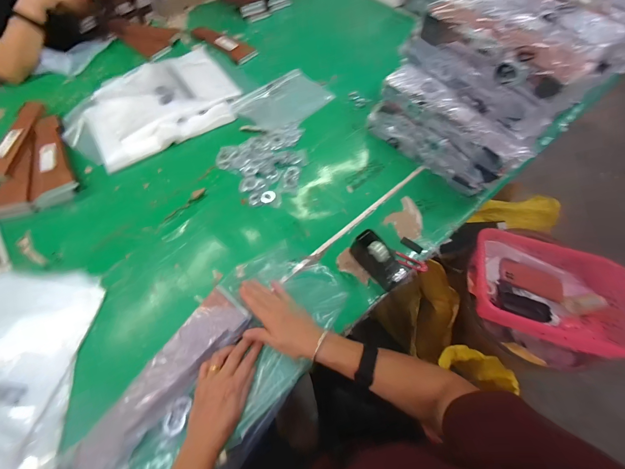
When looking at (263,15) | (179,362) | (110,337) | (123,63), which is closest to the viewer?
(179,362)

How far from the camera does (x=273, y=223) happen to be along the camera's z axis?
0.61 meters

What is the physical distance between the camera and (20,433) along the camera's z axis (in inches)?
16.97

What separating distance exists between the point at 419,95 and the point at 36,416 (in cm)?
90.3

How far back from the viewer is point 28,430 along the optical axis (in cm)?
43.7

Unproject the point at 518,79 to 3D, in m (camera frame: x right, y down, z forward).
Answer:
(0.357, -0.268, 0.480)

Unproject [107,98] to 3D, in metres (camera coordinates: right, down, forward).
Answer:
(-0.562, -0.372, 0.759)

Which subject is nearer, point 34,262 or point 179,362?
point 179,362

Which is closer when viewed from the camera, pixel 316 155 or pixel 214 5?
pixel 316 155

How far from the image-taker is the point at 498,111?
1.723 ft

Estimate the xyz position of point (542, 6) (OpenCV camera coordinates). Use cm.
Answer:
(45.0, -44.5, 54.2)

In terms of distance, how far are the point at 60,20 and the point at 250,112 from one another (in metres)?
1.21

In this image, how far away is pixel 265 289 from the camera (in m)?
0.53

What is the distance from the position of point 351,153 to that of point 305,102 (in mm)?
190

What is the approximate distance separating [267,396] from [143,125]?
27.46 inches

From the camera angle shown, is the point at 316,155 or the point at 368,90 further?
the point at 368,90

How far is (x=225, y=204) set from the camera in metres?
0.62

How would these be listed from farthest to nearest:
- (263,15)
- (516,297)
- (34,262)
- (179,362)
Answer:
(263,15)
(516,297)
(34,262)
(179,362)

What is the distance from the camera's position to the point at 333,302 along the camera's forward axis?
525 mm

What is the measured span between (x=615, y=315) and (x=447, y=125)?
571 mm

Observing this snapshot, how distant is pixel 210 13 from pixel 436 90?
0.80 meters

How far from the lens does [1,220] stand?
0.60m

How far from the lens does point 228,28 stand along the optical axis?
0.89 meters
